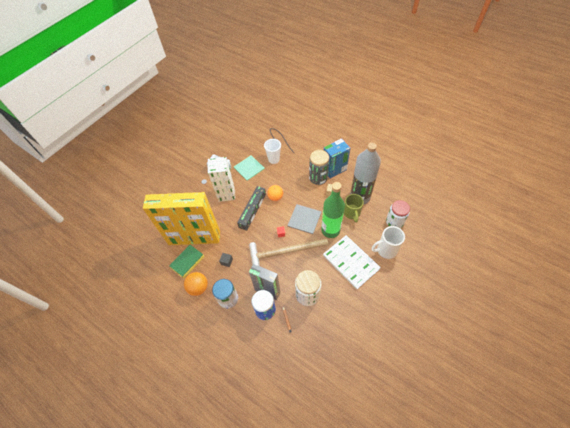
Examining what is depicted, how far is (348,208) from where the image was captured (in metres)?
1.41

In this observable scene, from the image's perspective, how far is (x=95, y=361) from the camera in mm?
1219

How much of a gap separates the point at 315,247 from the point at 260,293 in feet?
1.00

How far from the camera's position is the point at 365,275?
4.331ft

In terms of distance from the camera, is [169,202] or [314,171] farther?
[314,171]

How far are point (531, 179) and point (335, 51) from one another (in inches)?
47.29

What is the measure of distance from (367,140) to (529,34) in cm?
126.2

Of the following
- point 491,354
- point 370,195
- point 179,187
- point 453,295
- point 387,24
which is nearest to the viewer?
point 491,354

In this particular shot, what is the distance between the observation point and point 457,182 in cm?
153.6

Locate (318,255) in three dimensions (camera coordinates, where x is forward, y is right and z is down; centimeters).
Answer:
(138.9, 12.8, 15.8)

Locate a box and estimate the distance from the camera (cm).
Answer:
(251, 208), 145.9 cm

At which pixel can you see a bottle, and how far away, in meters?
[333,212], 1.264 meters

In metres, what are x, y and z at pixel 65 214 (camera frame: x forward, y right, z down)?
(1.539, -0.939, 0.002)

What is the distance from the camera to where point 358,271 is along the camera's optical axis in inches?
52.35

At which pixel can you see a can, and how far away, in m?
(225, 293), 1.209 m

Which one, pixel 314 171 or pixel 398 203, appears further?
pixel 314 171

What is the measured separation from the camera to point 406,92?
6.045ft

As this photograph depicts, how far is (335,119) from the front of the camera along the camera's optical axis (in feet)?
5.79

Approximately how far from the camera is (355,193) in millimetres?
1450

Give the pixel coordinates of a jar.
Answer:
(398, 214)

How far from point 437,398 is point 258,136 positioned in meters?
1.27
